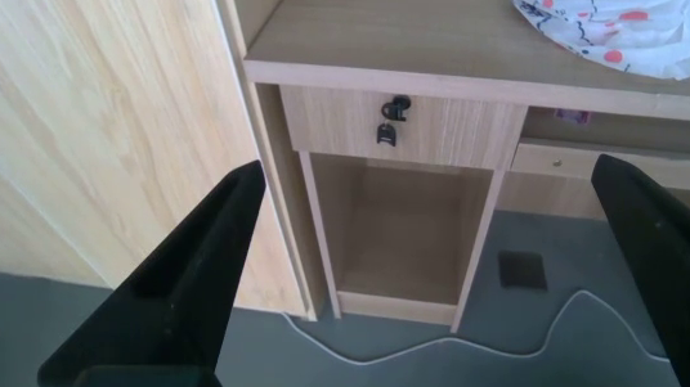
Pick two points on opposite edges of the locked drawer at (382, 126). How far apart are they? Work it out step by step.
Real size ~ 28.4 cm
Edges: (287, 118), (518, 138)
Apparent size = sqrt((518 - 287)**2 + (138 - 118)**2) = 232 px
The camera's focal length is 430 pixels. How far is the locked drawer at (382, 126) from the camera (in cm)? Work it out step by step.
Depth = focal length * real size / apparent size = 430 * 28.4 / 232 = 52.6 cm
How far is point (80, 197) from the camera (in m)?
0.695
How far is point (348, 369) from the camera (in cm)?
91.4
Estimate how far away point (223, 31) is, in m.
0.443
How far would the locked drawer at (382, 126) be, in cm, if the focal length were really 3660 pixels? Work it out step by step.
Depth = focal length * real size / apparent size = 3660 * 28.4 / 232 = 448.0 cm
